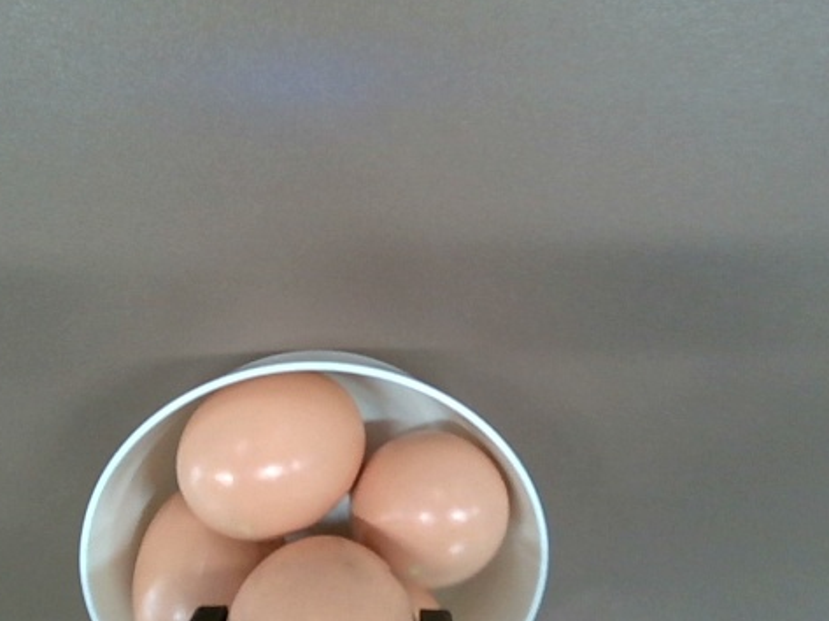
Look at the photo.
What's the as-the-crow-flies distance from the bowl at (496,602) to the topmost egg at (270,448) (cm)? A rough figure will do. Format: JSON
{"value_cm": 8}
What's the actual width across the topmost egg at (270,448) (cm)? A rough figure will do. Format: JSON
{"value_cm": 5}
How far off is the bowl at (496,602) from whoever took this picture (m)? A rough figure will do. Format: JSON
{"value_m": 0.19}
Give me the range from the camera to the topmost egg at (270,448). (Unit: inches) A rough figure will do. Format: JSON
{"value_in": 6}
